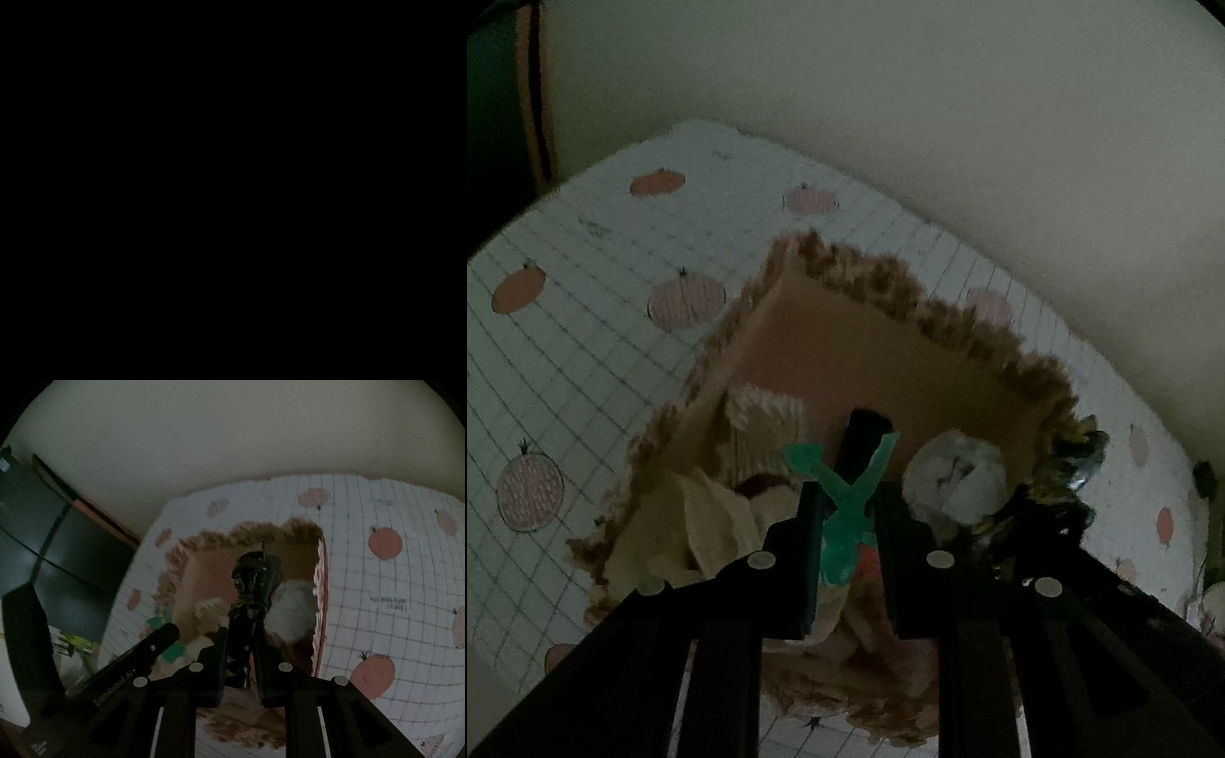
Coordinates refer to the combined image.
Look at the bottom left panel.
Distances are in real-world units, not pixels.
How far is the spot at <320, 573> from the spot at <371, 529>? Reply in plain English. Around 192 mm, point to point.
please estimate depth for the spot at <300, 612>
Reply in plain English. 177 mm or so.
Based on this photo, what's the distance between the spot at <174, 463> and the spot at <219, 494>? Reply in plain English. Approximately 253 mm.
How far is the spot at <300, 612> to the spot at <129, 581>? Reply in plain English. Close to 549 mm.
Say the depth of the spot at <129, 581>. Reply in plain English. Estimated at 536 mm.
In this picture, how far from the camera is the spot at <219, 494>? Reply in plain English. The camera is 507 mm from the spot at <219, 494>.
